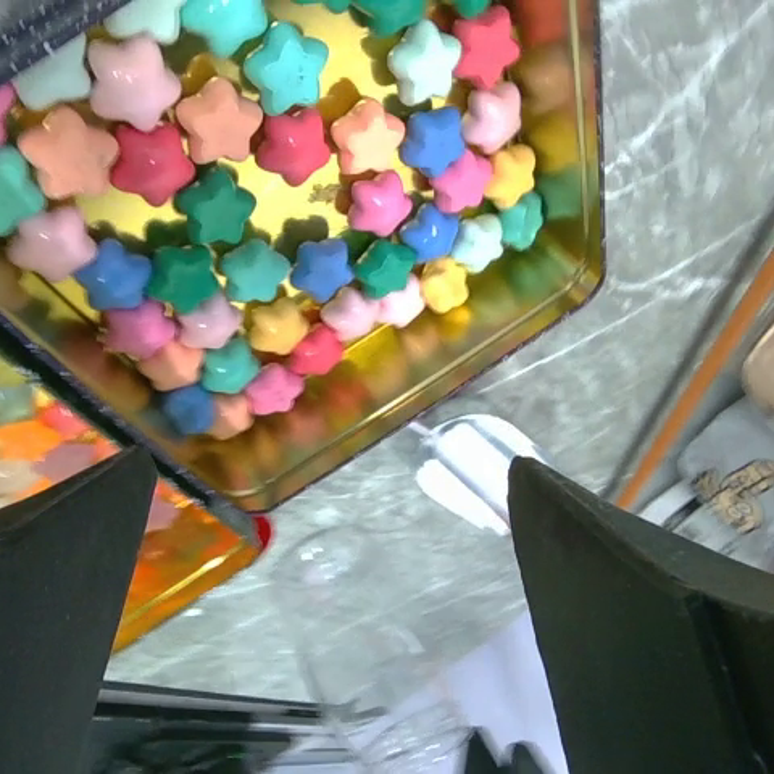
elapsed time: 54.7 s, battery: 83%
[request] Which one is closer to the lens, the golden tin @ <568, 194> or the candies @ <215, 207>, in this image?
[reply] candies
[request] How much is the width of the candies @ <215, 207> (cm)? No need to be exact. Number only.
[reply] 2
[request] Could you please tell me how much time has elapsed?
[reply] The elapsed time is 54.7 s.
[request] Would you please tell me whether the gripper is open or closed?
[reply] The gripper is open, with a wide gap between its two dark jaws.
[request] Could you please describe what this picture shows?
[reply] A close view from a gripper shows a gold-lined container of colourful, glossy star-shaped pieces on a grey marbled surface, with other items around it.
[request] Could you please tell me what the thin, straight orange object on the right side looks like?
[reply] A thin orange stick or rod
